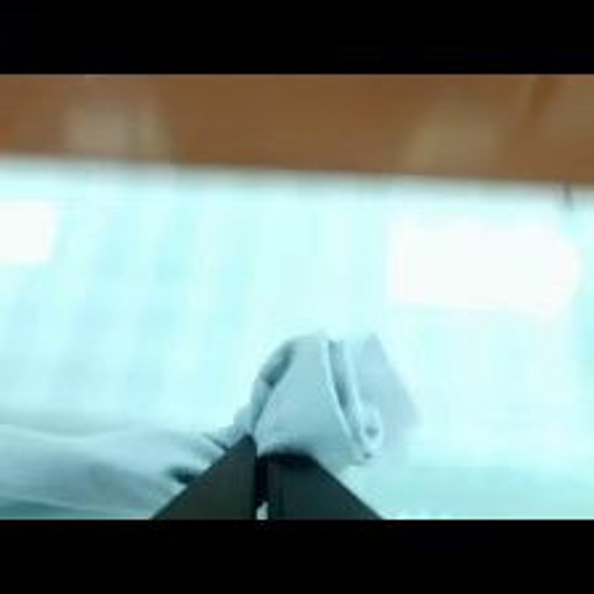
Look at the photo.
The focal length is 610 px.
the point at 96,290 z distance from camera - 75cm
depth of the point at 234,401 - 67cm
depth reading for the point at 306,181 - 82cm
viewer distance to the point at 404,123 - 79cm
